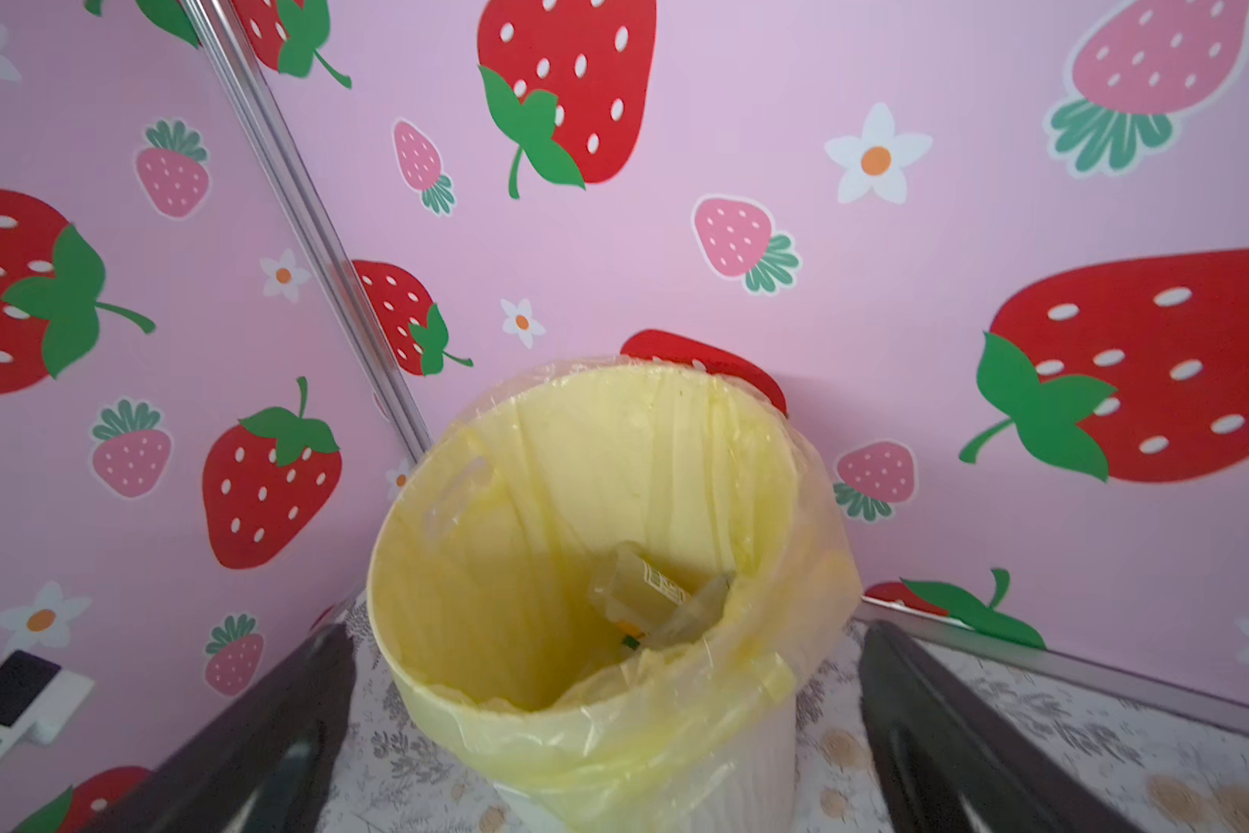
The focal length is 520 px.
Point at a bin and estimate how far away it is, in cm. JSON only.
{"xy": [608, 452], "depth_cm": 45.9}
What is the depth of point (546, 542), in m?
0.475
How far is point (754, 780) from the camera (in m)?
0.297
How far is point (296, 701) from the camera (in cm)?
7.8
